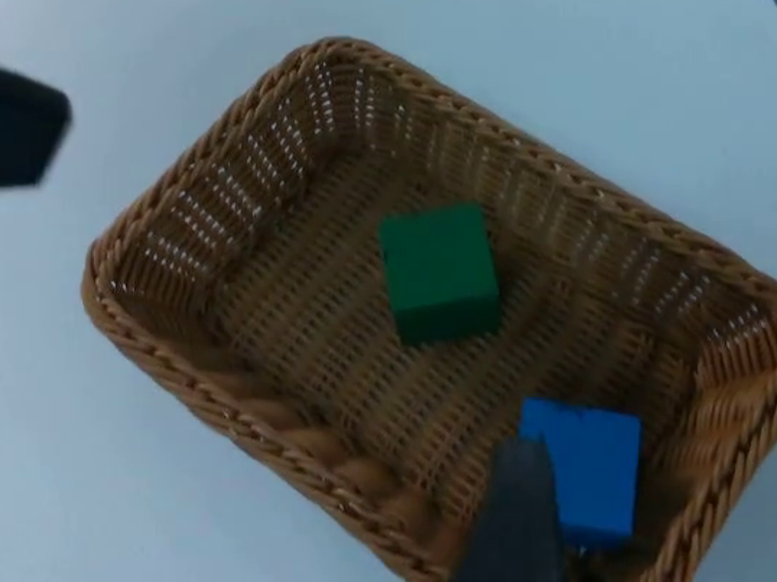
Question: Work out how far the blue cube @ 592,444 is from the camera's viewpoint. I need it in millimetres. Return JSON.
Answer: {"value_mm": 363}

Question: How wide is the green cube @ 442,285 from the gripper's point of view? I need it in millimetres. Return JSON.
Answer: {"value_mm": 49}

